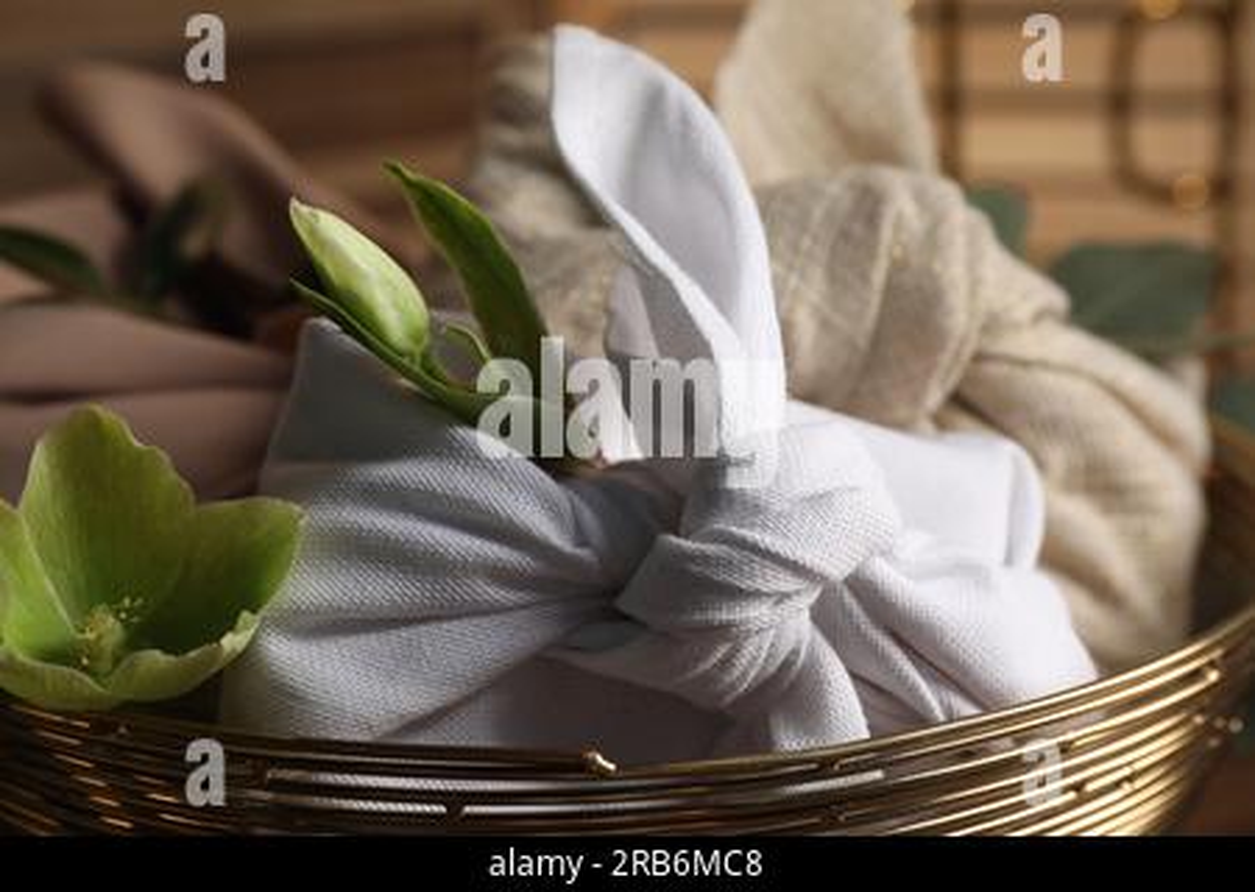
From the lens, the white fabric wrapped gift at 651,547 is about 0.59 m away.
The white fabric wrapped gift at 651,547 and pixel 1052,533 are 0.13 m apart.
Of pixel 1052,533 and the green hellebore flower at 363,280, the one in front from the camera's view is the green hellebore flower at 363,280.
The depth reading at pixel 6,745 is 0.61 m.
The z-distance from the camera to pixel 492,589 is 0.58 m.
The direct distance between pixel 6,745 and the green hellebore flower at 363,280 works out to 0.12 m.
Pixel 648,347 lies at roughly 0.60 m from the camera.
